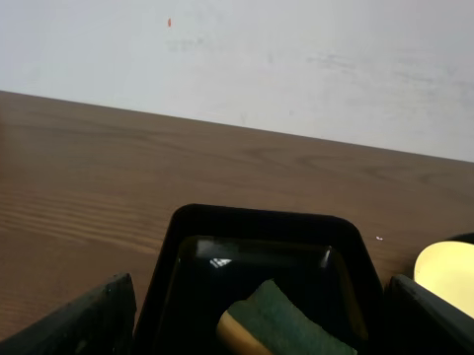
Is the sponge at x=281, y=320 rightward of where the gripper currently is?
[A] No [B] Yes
B
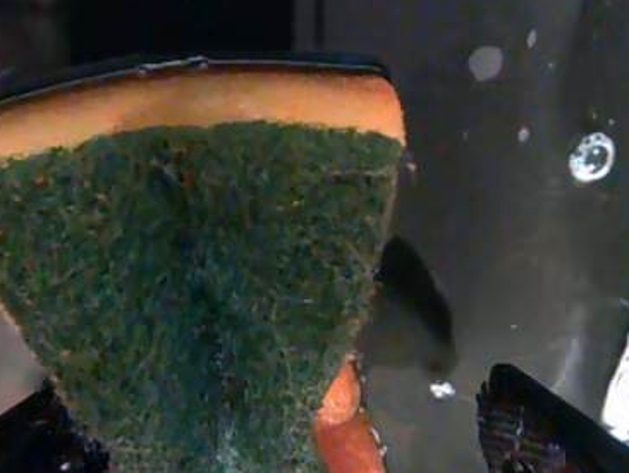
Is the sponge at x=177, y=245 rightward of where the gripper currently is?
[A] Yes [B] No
B
